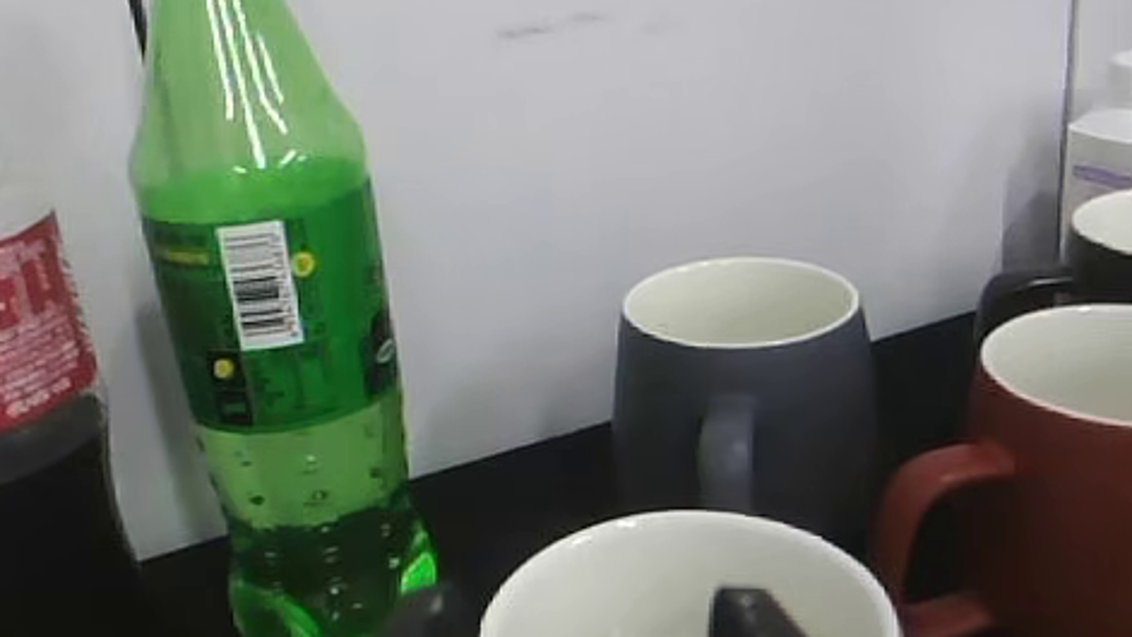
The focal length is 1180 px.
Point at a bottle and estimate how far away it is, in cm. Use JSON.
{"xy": [251, 181], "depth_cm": 29.3}
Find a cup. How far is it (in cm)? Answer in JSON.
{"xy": [1125, 469], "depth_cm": 29.7}
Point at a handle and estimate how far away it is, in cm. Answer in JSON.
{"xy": [945, 469], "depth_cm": 32.0}
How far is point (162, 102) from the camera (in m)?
0.295
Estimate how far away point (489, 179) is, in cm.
44.0
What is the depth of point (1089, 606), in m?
0.314
